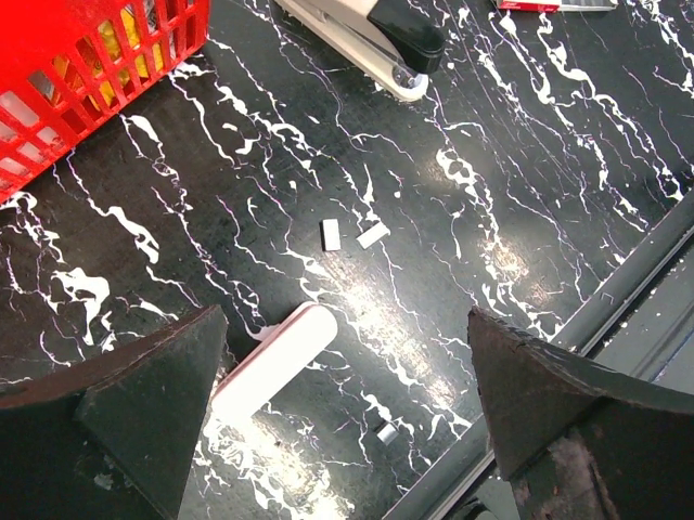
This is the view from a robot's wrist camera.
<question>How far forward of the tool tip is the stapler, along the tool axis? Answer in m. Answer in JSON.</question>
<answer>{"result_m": 0.266}</answer>
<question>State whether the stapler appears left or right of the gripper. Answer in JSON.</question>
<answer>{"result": "right"}</answer>
